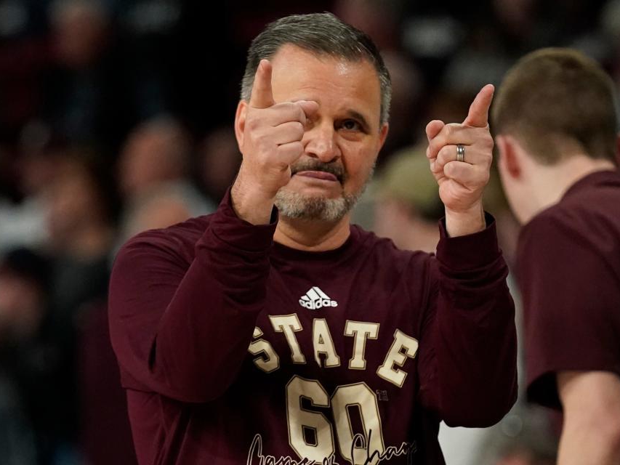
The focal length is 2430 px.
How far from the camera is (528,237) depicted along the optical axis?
6.34m

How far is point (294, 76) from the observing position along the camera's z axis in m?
5.43

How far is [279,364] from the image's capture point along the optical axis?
5.20 m

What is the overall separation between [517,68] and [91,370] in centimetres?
434

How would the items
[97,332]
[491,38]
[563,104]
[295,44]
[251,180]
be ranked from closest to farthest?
[251,180], [295,44], [563,104], [97,332], [491,38]

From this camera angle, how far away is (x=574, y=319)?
6011 mm

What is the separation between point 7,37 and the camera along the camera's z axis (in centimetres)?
1897

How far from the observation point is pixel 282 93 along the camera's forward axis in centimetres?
545

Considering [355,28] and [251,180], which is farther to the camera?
[355,28]

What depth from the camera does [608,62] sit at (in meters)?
14.0

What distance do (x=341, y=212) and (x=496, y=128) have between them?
175 centimetres

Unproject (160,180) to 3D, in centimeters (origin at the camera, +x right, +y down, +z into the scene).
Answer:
(-89, -31, 1444)

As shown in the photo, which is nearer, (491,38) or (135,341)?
(135,341)

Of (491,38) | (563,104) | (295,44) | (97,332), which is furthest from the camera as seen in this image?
(491,38)

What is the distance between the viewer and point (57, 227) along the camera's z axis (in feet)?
46.9

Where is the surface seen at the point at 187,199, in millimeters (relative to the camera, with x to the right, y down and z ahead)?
(-682, -185, 13583)

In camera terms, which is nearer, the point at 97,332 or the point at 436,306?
the point at 436,306

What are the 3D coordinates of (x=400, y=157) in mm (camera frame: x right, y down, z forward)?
(417, -345, 11166)

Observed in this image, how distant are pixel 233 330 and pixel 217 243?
169 mm

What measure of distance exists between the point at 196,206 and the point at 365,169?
7865 mm

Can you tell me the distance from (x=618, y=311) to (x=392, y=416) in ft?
3.10

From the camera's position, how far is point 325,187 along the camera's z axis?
5403 mm

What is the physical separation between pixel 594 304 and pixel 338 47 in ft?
3.22
